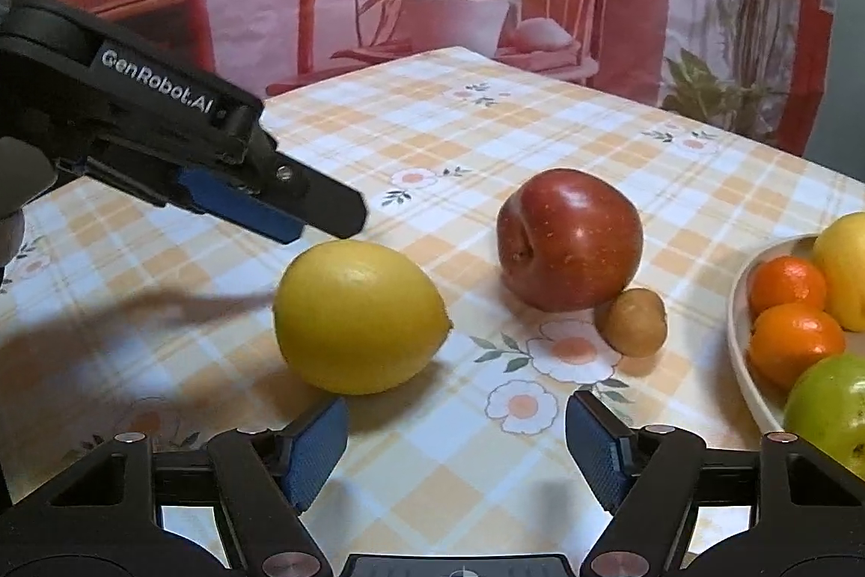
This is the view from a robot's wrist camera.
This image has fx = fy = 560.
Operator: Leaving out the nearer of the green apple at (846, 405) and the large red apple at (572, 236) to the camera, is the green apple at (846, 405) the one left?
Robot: no
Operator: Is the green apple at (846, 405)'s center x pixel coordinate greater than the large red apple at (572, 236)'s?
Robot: yes
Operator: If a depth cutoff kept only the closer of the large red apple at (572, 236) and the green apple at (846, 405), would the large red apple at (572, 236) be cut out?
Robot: yes
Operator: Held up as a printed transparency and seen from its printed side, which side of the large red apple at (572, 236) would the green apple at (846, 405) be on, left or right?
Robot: right
